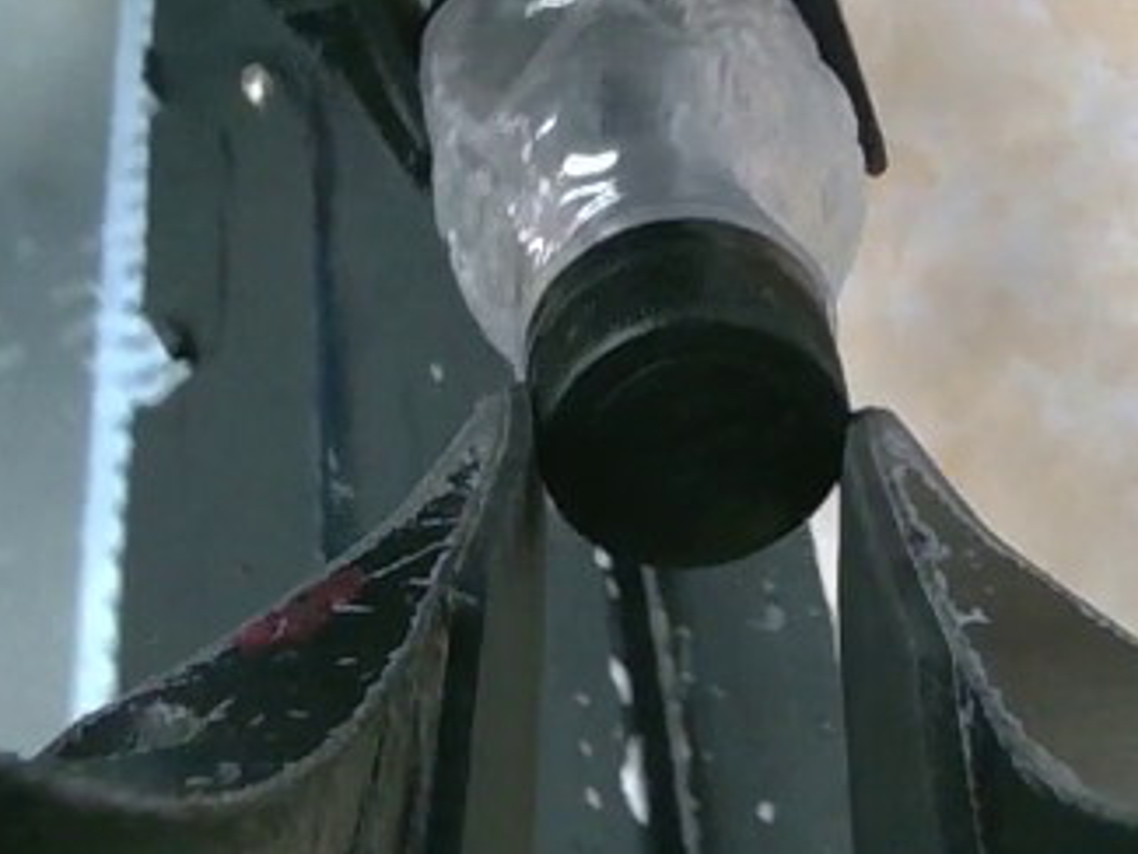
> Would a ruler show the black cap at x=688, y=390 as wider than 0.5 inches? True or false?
True
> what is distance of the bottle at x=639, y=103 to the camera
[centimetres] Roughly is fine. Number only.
16
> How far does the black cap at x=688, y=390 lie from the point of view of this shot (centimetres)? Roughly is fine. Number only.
13
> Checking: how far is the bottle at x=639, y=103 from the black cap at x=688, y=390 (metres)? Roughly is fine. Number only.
0.04
